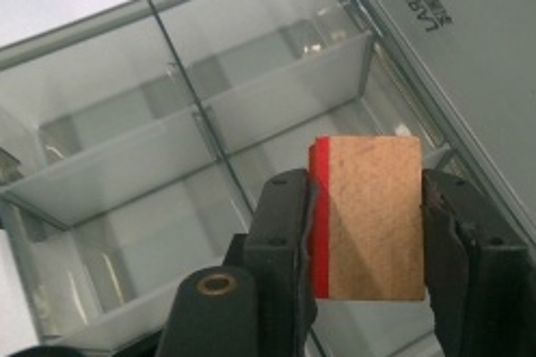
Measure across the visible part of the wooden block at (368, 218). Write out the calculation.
True size ≈ 3.0 cm
Endpoints: (368, 137), (368, 299)
Apparent size = 299 - 137 = 162 px
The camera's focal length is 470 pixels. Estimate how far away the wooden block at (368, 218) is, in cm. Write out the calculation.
Distance = focal length × true size / apparent size = 470 × 3.0 / 162 = 8.7 cm
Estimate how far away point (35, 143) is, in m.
0.184
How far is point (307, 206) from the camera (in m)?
0.084
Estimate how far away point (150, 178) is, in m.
0.168
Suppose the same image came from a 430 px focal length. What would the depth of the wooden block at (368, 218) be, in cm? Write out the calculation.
Distance = focal length × true size / apparent size = 430 × 3.0 / 162 = 8.0 cm
